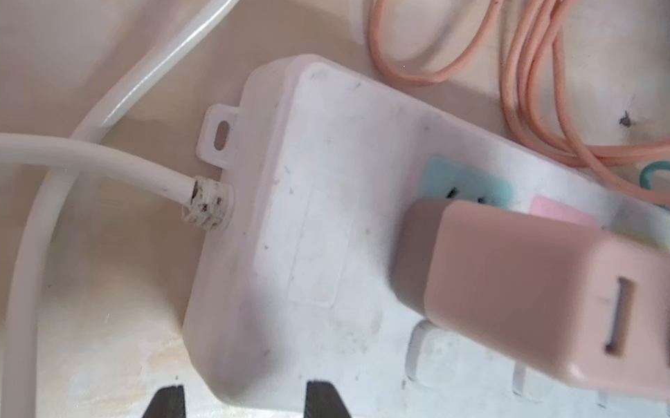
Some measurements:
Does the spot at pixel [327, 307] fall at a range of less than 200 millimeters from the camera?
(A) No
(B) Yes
B
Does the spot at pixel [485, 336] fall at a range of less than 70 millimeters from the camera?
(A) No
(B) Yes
A
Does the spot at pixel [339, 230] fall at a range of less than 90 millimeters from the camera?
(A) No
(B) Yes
A
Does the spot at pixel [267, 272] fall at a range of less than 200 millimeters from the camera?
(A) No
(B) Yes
B
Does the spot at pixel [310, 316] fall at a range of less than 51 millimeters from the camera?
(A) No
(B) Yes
A
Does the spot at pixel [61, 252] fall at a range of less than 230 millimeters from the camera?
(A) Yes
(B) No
A
